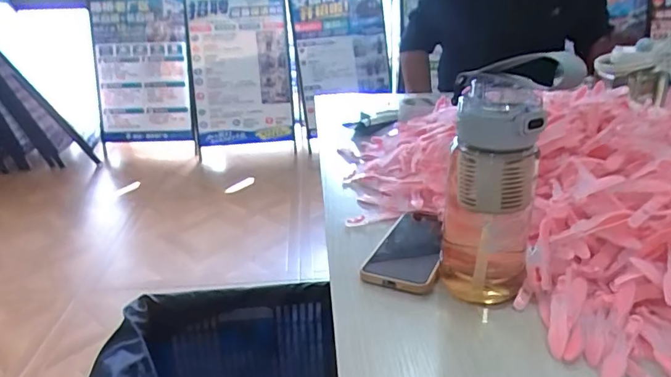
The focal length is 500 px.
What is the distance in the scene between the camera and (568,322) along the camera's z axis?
43.1cm

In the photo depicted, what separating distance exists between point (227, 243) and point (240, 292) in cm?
100.4

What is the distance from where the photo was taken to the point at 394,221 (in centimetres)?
63.1

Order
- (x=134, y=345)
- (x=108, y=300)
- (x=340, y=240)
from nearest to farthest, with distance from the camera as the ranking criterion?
(x=340, y=240)
(x=134, y=345)
(x=108, y=300)

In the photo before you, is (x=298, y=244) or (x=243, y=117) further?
(x=243, y=117)

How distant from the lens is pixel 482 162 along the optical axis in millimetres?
430

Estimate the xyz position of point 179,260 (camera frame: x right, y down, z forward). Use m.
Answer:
(-0.651, 0.300, 2.078)

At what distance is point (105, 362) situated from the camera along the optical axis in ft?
2.96

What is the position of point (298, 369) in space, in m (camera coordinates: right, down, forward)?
(-0.089, 0.433, 1.188)

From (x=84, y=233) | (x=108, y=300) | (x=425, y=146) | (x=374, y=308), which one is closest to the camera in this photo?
(x=374, y=308)

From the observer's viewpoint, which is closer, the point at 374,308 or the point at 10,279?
the point at 374,308

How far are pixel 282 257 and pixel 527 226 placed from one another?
147.9 cm

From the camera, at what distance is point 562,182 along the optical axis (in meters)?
0.55

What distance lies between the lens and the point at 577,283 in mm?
459

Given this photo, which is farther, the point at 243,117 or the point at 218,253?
the point at 243,117

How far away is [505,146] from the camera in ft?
1.34

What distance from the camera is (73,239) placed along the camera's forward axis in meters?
2.19

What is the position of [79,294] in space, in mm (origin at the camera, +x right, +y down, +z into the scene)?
(-898, 373, 1741)

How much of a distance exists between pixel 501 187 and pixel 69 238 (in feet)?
7.30

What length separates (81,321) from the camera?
1566mm

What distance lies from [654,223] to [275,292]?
30.96 inches

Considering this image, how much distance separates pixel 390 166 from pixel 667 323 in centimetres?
41.6

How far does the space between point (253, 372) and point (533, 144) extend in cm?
96.5
